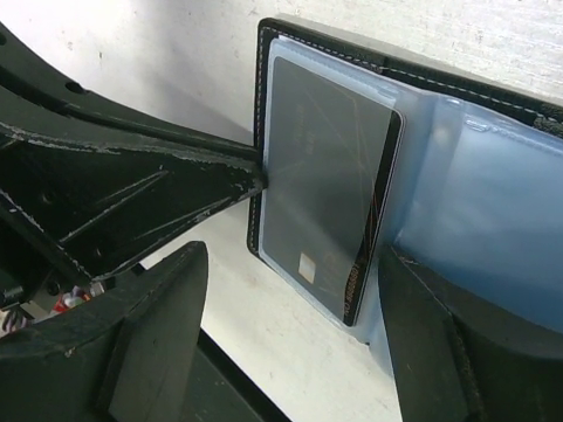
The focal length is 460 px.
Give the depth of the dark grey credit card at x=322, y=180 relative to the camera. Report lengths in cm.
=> roughly 15.8 centimetres
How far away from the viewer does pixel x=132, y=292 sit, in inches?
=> roughly 3.9 inches
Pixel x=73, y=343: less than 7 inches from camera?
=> yes
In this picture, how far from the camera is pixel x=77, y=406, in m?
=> roughly 0.065 metres
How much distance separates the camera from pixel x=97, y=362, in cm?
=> roughly 7.1 centimetres
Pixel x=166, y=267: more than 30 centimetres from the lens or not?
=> no
